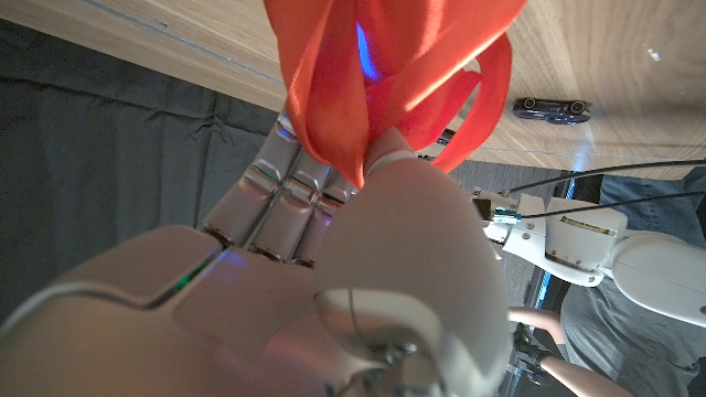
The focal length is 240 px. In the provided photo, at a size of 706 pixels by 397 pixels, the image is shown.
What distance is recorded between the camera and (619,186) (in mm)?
810

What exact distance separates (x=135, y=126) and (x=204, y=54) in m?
0.367

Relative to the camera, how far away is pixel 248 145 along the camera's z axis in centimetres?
73.8

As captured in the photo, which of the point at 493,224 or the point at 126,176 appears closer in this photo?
the point at 493,224

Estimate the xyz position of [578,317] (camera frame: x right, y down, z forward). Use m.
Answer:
(0.878, 0.397, 0.933)

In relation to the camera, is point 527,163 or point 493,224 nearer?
point 493,224

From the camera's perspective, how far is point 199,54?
1.168 ft

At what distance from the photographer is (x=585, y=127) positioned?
325 mm

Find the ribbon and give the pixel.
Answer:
(380, 66)

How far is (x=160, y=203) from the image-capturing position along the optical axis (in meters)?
0.652

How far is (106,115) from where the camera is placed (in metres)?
0.537

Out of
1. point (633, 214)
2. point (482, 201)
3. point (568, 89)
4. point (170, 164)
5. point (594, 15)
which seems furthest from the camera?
point (633, 214)

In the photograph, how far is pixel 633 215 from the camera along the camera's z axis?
824 mm

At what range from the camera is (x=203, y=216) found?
72.8 cm

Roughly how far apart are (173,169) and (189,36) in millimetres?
447

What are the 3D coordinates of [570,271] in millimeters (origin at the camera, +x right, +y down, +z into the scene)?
(279, 78, 307)

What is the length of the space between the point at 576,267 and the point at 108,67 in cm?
88.4

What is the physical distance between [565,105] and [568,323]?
3.613 feet

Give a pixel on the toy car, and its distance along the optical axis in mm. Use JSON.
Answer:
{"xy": [548, 107], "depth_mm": 269}
